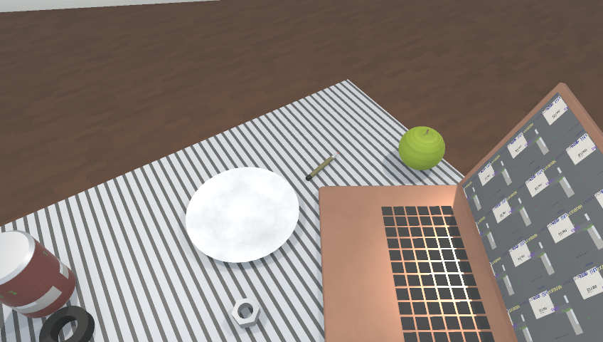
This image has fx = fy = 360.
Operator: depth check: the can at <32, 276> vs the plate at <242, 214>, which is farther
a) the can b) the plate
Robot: b
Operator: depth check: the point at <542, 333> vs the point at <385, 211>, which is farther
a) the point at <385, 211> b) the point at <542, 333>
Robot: a
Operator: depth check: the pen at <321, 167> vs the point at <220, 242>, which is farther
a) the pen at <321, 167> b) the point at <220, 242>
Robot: a
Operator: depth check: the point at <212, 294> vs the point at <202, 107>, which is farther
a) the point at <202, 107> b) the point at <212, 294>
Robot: a
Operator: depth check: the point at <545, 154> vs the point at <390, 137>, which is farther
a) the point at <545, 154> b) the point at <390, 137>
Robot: b
